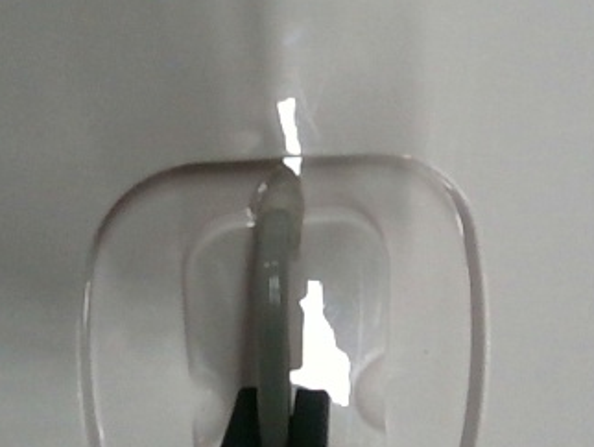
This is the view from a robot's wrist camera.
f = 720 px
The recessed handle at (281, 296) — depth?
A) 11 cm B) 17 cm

B)

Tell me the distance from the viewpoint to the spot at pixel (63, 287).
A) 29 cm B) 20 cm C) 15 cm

B)

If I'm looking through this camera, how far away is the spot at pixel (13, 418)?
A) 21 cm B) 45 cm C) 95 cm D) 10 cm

A)

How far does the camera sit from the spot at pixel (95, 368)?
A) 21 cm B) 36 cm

A)

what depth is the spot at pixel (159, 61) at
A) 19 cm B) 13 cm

A)

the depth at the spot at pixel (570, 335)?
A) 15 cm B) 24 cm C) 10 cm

B)

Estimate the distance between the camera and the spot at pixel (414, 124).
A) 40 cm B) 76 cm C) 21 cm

C)

